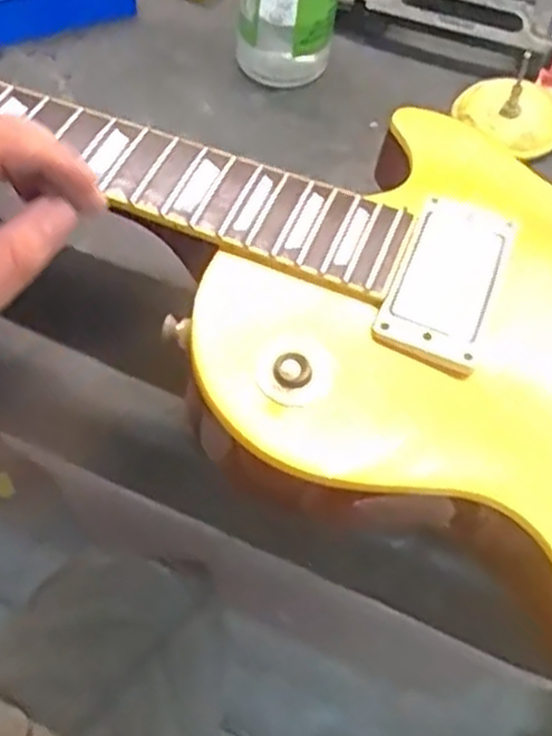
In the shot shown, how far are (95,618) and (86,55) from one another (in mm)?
377

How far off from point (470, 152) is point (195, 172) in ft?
0.48

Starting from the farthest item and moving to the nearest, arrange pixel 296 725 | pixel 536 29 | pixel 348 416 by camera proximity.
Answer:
1. pixel 296 725
2. pixel 536 29
3. pixel 348 416

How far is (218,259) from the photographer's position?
0.40 m

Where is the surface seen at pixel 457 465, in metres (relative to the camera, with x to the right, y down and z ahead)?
(0.074, 0.039, 0.364)

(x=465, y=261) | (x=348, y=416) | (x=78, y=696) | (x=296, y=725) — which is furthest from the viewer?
(x=296, y=725)

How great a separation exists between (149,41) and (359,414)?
0.35 meters

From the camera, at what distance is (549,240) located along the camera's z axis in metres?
0.42

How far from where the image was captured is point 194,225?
0.40 m

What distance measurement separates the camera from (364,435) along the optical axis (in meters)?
0.36

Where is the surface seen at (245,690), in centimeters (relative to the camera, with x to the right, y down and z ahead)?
(-3.7, 36.7, 102.5)

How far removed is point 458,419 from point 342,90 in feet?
1.00

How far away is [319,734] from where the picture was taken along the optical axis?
3.423 ft

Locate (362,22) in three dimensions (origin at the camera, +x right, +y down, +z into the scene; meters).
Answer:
(0.063, -0.249, 0.603)

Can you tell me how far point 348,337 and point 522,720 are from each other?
2.734ft

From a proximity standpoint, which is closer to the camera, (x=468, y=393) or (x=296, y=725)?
(x=468, y=393)

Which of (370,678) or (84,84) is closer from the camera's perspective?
(84,84)

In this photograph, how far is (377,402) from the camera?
1.218 ft

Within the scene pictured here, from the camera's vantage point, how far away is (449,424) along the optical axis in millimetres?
368

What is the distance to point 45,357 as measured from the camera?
434 mm

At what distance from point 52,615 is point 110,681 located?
0.08 meters

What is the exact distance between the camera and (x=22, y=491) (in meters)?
1.12
